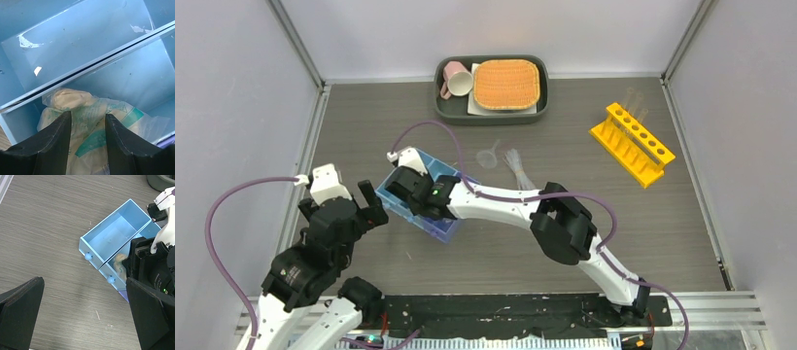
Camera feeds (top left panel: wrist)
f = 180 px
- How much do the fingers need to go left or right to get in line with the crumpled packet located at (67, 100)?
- 16mm to the left
